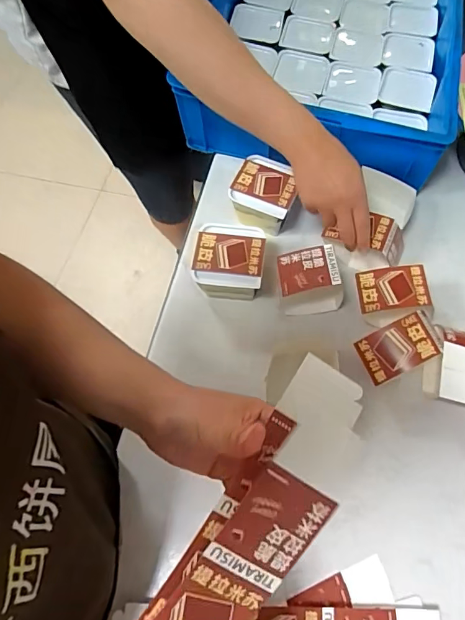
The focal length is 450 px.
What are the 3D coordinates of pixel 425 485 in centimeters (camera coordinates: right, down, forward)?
(24.7, 21.6, 57.3)

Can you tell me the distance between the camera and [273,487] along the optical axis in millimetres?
324

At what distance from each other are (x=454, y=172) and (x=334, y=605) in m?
0.664

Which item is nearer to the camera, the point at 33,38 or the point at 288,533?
the point at 288,533

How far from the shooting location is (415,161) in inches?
24.73

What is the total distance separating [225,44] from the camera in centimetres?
46.0

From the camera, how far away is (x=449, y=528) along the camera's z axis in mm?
553

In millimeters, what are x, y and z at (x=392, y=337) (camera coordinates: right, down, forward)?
(207, 31, 558)

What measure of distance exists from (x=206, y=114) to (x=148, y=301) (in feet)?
3.540

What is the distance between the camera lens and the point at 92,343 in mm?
395

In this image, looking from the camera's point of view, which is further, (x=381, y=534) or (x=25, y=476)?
(x=381, y=534)

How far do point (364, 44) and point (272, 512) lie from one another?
87.8 cm

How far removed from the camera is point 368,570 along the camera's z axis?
54.8cm

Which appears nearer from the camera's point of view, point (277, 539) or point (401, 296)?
point (277, 539)

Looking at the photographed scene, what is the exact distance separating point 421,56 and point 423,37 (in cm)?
4.0

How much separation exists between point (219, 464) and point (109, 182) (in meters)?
1.591

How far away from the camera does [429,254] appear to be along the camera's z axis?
691 mm

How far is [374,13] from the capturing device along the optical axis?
0.805 m

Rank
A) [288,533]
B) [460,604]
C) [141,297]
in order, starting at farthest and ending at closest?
[141,297] → [460,604] → [288,533]

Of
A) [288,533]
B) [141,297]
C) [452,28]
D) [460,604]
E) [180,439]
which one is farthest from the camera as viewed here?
[141,297]

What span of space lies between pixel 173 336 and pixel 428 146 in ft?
1.531

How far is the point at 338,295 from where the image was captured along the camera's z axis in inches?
25.74

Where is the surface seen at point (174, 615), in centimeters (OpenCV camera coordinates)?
(-3.6, 20.7, 35.0)
